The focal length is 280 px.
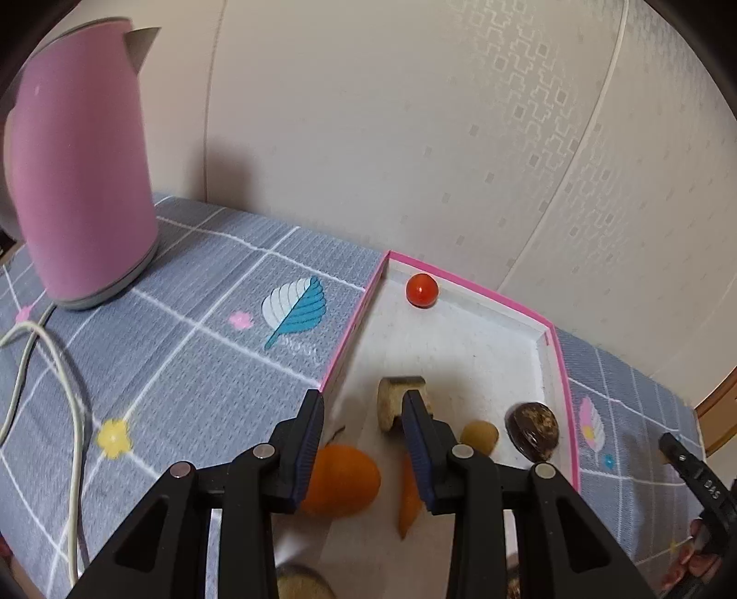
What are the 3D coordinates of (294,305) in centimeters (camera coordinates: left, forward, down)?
(5.4, 22.0, -1.2)

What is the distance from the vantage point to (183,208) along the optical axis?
28.2 cm

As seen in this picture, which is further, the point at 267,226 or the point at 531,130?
the point at 267,226

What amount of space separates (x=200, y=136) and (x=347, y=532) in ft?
1.34

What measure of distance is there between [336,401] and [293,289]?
0.11 metres

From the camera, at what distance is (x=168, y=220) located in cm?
26.0

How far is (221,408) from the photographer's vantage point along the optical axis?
0.496ft

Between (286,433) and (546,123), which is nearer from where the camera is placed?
(286,433)

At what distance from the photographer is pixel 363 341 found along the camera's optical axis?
0.21m

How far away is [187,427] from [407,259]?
0.22 m

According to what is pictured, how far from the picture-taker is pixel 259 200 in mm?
299

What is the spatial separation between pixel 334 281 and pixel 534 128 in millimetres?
236

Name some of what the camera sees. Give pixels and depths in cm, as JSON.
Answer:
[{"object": "tray", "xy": [550, 363], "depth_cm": 22.2}]

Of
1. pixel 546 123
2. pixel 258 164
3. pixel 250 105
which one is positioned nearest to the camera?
pixel 546 123

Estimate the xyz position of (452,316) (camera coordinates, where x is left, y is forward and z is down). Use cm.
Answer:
(-8.1, 25.0, -0.4)

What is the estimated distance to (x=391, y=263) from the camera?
254mm

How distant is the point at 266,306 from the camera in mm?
212

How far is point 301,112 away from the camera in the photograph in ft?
0.72
